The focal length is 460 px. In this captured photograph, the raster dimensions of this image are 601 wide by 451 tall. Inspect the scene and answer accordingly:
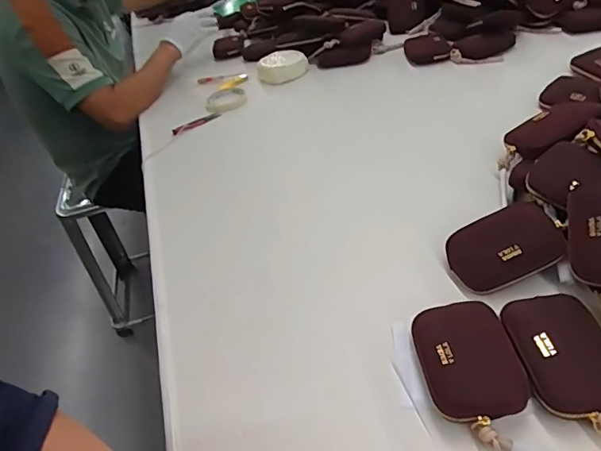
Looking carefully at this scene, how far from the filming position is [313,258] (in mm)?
1046

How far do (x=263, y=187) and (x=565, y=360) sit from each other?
2.353ft

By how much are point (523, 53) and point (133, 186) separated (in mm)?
969

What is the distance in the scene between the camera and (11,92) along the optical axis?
45.82 inches

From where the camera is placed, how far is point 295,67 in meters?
1.056

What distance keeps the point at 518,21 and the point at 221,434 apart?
39.36 inches

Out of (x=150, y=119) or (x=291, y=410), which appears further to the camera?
(x=150, y=119)

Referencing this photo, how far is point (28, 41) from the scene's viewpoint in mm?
942

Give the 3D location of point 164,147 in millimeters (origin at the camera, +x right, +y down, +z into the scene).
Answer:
(-268, -154, 910)

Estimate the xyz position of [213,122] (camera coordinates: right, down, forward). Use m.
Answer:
(-0.179, -0.212, 0.952)

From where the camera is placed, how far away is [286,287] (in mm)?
1020

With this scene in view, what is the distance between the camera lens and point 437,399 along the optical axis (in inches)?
16.09

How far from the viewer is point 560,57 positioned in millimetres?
924

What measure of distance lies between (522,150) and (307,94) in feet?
1.763

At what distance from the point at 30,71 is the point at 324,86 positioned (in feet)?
2.121

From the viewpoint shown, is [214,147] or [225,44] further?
[225,44]

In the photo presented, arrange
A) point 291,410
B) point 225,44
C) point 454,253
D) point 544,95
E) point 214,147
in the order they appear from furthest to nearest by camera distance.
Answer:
point 225,44 → point 214,147 → point 544,95 → point 454,253 → point 291,410

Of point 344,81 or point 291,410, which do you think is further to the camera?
point 344,81

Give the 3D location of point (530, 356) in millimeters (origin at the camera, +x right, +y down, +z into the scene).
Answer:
(207, 118, 415)

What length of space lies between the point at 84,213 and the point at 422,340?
118.9 cm

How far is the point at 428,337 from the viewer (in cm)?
45.4

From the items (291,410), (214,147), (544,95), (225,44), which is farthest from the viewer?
(225,44)

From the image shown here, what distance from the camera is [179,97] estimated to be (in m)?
1.108
